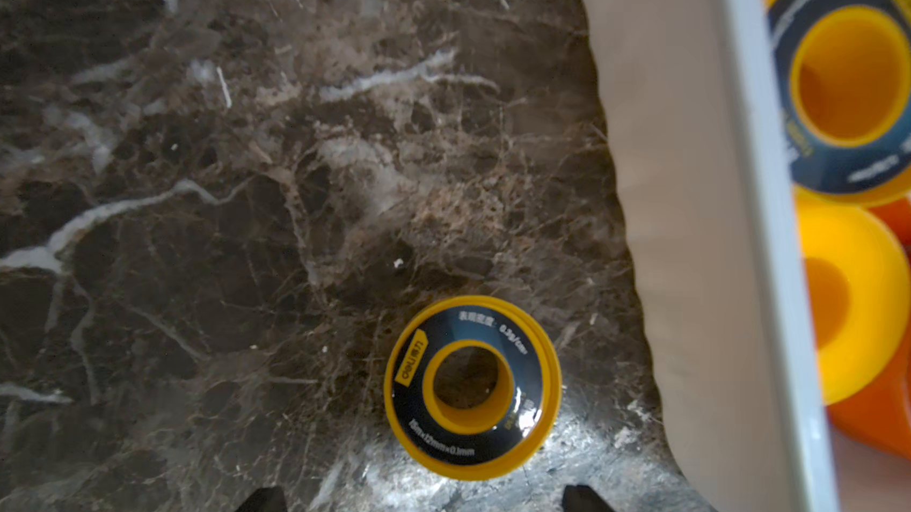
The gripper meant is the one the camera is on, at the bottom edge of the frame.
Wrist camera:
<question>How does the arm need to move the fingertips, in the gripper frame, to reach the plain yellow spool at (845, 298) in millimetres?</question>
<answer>right: 127 mm, up: 40 mm and forward: 34 mm</answer>
